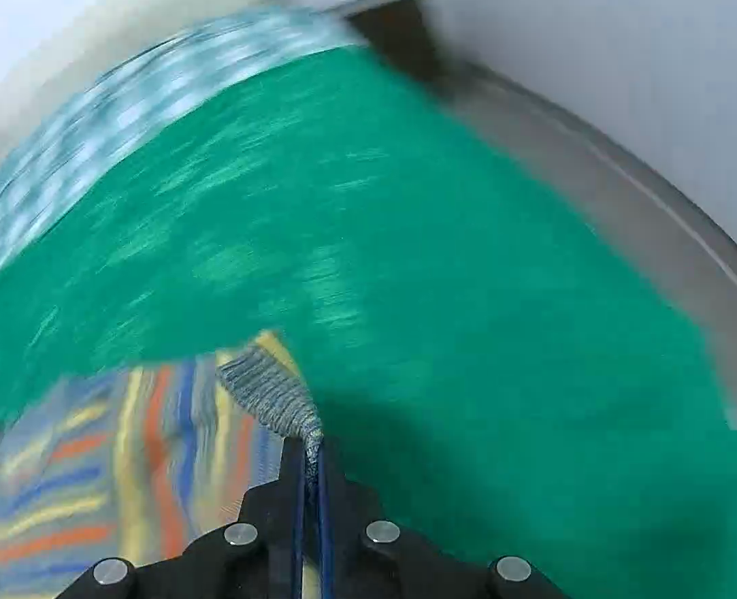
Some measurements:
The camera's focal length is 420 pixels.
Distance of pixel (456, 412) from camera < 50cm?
Yes

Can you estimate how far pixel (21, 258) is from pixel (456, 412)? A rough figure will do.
roughly 113cm

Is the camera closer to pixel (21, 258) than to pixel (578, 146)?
Yes

